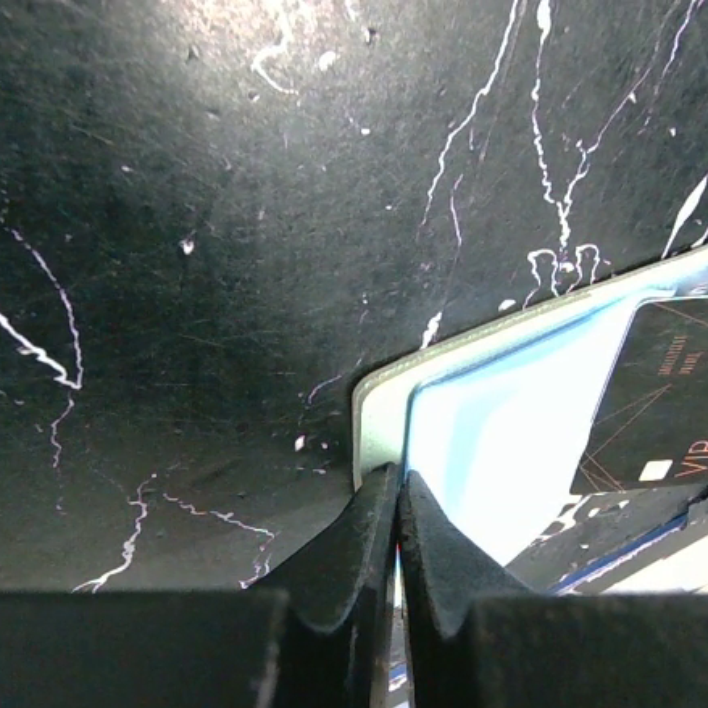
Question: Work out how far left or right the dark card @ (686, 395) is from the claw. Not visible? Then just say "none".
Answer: Right: 8.2 cm

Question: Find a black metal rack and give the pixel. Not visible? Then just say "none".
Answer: none

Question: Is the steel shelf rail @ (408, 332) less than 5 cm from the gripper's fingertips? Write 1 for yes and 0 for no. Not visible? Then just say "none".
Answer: none

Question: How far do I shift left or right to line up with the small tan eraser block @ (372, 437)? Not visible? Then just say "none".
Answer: none

